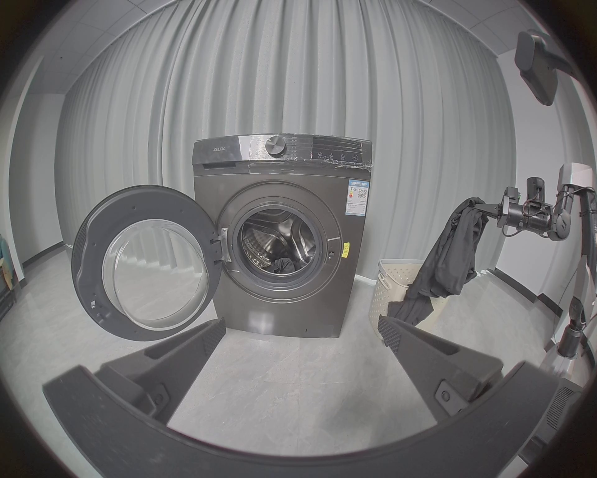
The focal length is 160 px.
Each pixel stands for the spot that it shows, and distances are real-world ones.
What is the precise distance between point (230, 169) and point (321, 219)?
33.9 cm

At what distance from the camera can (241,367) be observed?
536mm

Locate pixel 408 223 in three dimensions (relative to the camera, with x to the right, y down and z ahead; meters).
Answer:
(0.810, -0.106, 1.036)

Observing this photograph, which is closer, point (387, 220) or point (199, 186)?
point (199, 186)

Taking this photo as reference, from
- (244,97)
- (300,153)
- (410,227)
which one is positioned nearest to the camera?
(300,153)

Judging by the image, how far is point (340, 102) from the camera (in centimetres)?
79.8

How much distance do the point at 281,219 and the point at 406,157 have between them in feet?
3.190

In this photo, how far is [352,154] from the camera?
0.436 metres

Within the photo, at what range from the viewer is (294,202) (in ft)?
1.670

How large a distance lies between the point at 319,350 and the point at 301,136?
0.856 m

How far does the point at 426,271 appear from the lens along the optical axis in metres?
0.414

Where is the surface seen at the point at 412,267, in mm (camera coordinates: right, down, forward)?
(630, 163, 768)

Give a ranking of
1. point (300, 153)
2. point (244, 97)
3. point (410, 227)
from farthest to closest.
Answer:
point (410, 227)
point (244, 97)
point (300, 153)

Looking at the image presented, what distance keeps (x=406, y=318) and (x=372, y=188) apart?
0.846 meters

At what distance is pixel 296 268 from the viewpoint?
0.776 metres

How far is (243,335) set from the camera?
2.293 feet

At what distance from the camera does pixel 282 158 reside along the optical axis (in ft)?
1.463

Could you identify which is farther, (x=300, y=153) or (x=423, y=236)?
(x=423, y=236)

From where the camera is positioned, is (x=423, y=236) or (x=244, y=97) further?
(x=423, y=236)

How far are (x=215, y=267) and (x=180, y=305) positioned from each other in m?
0.173

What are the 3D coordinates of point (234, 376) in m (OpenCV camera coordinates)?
(-0.254, 0.555, 0.494)

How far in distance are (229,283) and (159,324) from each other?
0.304m

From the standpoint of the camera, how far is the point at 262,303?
635mm
